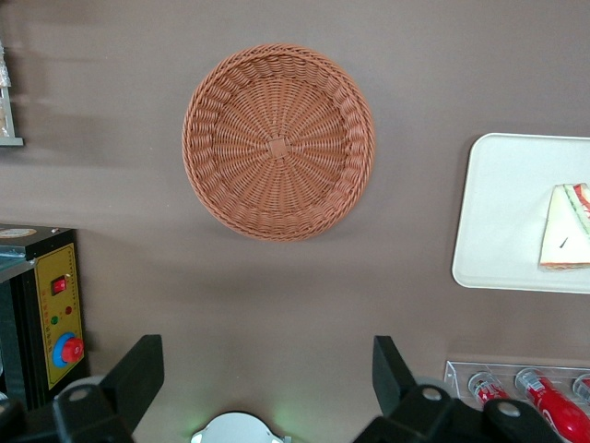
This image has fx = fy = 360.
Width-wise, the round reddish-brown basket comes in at 28.9 centimeters.
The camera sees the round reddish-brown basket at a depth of 57.6 centimeters.
